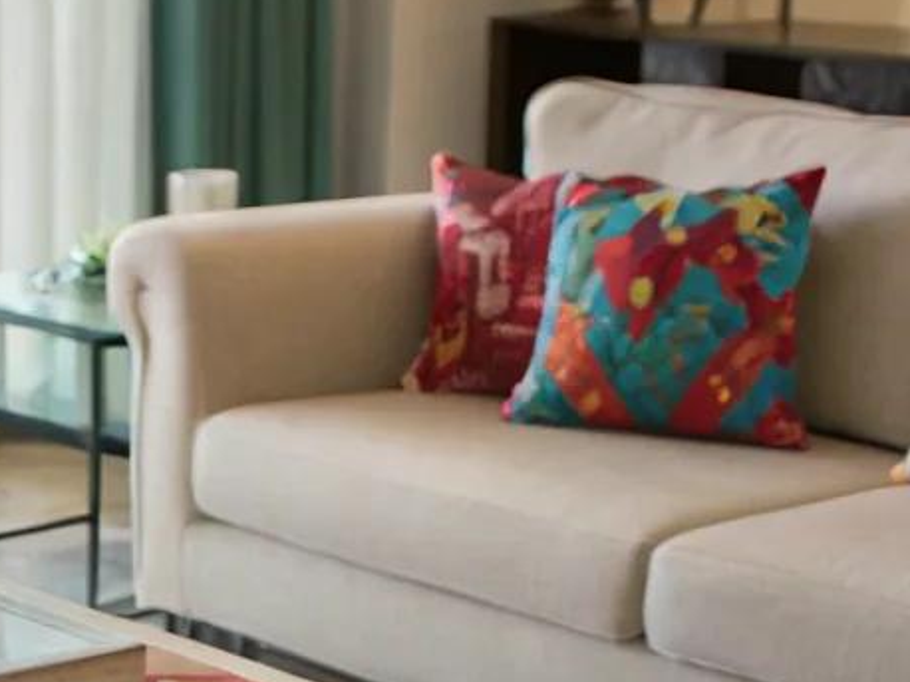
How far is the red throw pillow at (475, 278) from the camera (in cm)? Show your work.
Edge pixels: (497, 172), (463, 396)
Actual span: about 31.3 cm
Span in pixels = sqrt((497 - 463)^2 + (396 - 172)^2) = 227 px
Focal length: about 2610 px
Depth = focal length * actual span / span in pixels = 2610 * 31.3 / 227 = 359.9 cm
